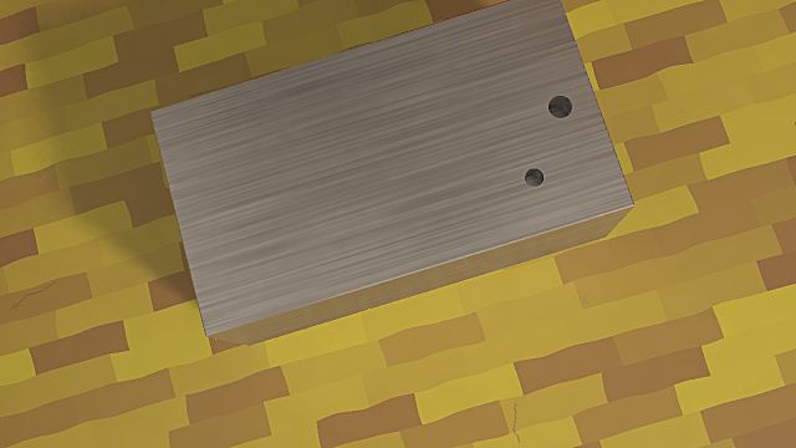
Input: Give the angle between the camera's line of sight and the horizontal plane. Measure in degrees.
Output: 78°
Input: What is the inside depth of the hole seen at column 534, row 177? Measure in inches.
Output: 0.4 in
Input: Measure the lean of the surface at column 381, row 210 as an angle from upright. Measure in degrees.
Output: 90°
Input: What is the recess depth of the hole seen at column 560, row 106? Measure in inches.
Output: 0.5 in
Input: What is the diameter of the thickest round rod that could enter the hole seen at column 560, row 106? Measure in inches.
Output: 0.3 in
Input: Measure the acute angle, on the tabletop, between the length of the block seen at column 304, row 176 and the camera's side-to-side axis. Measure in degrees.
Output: 17°
